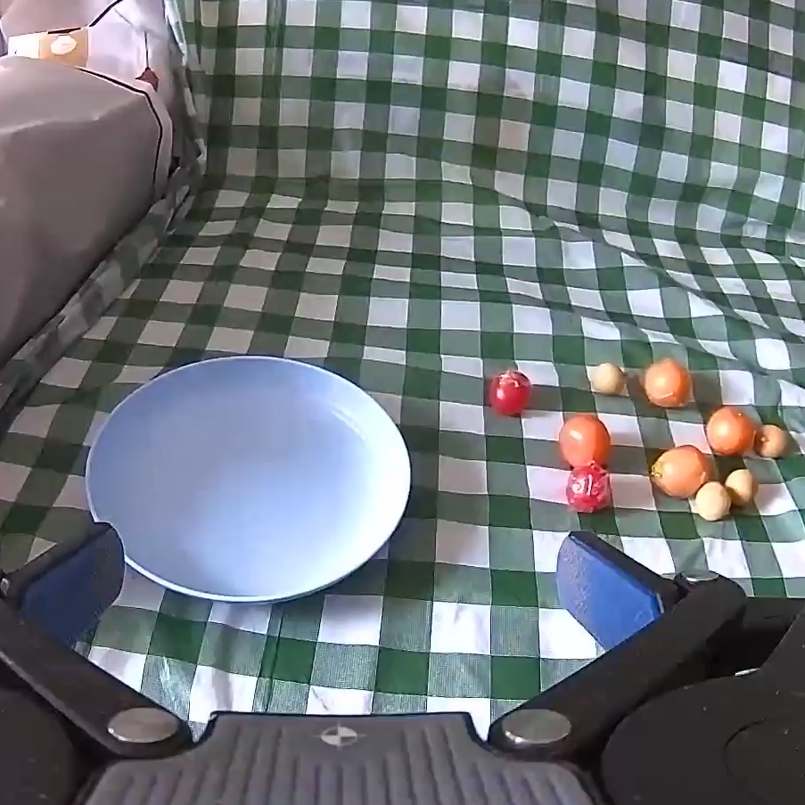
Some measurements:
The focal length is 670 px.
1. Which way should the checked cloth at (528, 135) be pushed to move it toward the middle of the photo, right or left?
left
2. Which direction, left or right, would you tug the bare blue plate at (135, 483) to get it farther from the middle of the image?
left
